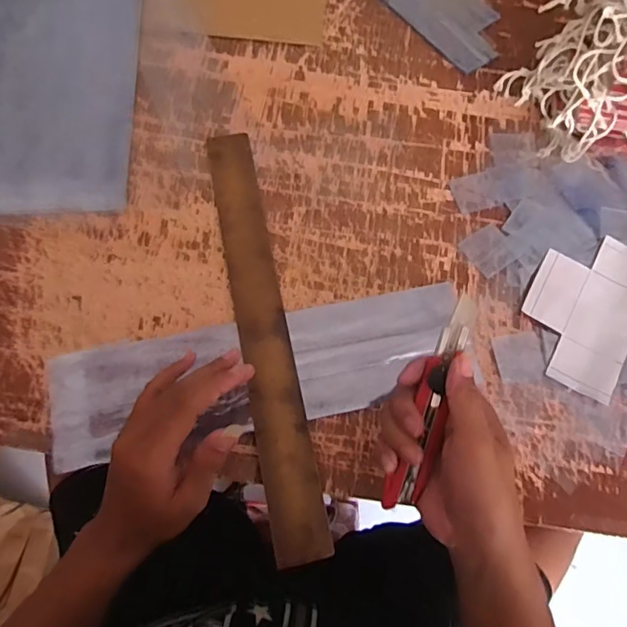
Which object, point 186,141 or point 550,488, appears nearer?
point 550,488

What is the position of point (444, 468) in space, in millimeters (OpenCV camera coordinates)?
(93, 110, 345)

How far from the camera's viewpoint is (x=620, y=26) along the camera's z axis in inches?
18.30

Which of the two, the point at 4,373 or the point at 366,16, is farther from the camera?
the point at 366,16

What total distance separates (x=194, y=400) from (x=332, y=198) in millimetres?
285

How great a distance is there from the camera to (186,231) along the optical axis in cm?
51.1

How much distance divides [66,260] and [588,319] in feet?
1.716

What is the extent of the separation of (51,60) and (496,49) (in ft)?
1.752

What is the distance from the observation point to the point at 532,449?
1.473ft

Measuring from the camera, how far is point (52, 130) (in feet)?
1.718

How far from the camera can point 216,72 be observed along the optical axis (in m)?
0.586

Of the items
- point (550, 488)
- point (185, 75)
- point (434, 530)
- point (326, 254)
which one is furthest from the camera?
point (185, 75)

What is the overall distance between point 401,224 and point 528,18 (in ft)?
1.247

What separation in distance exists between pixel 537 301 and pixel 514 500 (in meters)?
0.220

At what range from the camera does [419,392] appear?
377 mm

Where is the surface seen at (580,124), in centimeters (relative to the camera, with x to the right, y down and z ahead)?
(29.1, -20.5, 53.1)

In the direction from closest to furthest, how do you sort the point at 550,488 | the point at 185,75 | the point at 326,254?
the point at 550,488
the point at 326,254
the point at 185,75

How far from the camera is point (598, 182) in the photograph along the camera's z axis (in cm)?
54.9

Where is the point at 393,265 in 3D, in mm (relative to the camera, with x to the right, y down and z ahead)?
(83, -50, 507)

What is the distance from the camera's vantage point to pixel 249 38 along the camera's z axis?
1.995 ft

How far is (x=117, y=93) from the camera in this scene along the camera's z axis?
0.557m

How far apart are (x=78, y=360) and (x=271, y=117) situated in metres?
0.339

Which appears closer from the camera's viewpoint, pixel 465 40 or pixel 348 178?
pixel 348 178
